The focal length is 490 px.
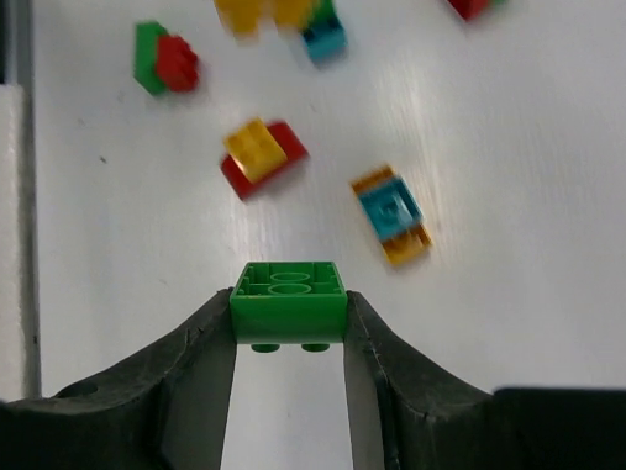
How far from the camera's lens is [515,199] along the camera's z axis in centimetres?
33.8

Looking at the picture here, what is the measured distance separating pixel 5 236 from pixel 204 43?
0.750ft

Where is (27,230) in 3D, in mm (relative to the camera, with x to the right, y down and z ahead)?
(-237, -4, 397)

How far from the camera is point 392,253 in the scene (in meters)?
0.327

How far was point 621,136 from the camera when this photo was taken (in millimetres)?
334

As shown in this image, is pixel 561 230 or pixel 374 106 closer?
pixel 561 230

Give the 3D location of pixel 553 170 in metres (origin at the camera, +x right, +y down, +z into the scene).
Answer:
(0.167, -0.044, 0.337)

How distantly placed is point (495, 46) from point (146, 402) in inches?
14.60

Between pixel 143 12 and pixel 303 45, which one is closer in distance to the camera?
pixel 303 45

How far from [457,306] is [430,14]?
223mm

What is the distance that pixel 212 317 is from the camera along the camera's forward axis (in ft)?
0.384

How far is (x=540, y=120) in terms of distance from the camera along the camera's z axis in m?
0.345

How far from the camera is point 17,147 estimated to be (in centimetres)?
40.7

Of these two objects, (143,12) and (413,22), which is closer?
(413,22)

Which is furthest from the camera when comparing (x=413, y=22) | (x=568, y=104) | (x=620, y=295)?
(x=413, y=22)

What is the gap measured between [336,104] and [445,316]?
17.7cm

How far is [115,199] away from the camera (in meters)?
0.389

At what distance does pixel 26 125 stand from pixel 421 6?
0.344 m

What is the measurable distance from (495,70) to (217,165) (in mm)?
220

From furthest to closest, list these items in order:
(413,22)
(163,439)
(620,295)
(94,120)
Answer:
(94,120) > (413,22) > (620,295) > (163,439)

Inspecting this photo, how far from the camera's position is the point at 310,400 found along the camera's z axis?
33.5 centimetres

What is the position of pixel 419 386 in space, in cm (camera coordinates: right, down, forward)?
(1.7, 2.4, 7.7)

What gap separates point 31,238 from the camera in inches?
15.66
